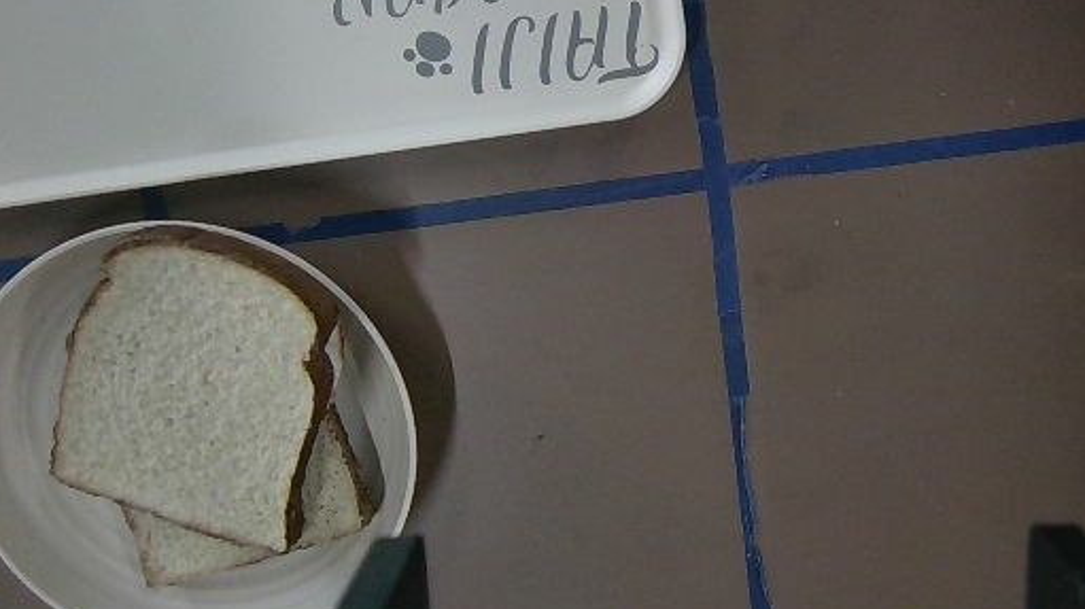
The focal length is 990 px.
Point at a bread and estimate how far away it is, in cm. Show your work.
Pixel: (198, 378)
Edge pixels: (167, 517), (228, 235)
Size in the image = sqrt((228 - 167)**2 + (517 - 235)**2) = 289 px
Real size ~ 12.6 cm
Distance = focal length * real size / size in the image = 990 * 12.6 / 289 = 43.2 cm
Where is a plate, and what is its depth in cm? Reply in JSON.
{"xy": [60, 537], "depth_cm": 43.6}
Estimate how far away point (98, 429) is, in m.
0.42
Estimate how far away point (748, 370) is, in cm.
44.4
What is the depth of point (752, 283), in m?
0.44
